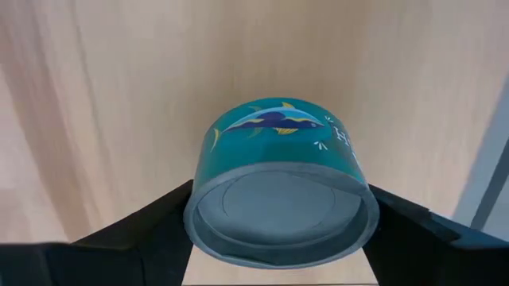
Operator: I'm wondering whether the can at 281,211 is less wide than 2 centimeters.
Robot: Nope.
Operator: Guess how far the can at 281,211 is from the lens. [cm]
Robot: 9.6 centimeters.
